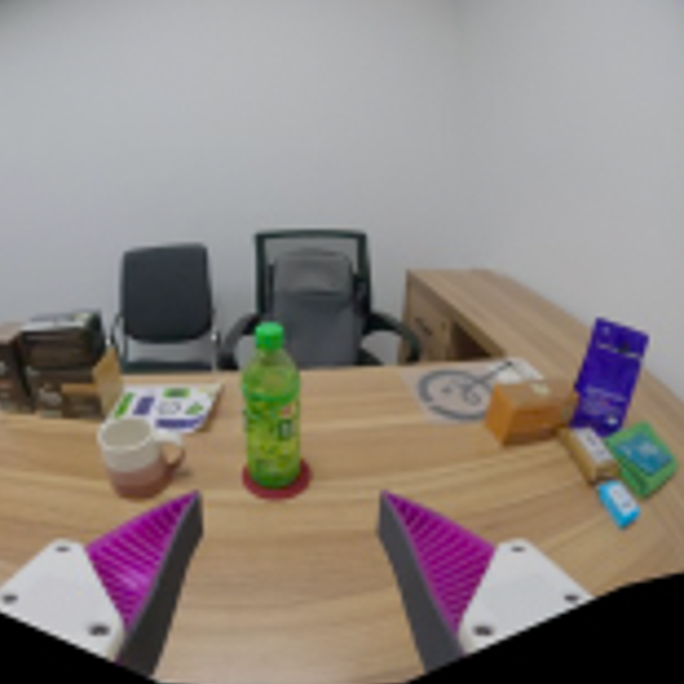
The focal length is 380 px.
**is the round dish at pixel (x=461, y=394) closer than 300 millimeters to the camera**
no

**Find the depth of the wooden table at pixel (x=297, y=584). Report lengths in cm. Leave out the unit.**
33.0

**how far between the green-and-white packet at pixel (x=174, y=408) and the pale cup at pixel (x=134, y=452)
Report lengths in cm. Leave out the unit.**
21.3

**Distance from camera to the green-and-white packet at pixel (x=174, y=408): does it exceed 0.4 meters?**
yes

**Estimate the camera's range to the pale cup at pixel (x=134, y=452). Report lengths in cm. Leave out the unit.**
38.0

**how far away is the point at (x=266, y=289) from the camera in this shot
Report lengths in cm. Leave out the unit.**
134.6

